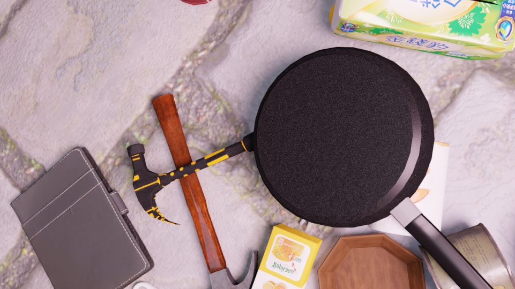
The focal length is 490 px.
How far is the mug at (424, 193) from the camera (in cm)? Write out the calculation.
Edge pixels: (449, 144), (380, 232)
Real size ≈ 12.9 cm
Apparent size = sqrt((449 - 380)^2 + (232 - 144)^2) = 112 px
Distance = focal length * real size / apparent size = 490 * 12.9 / 112 = 56.4 cm
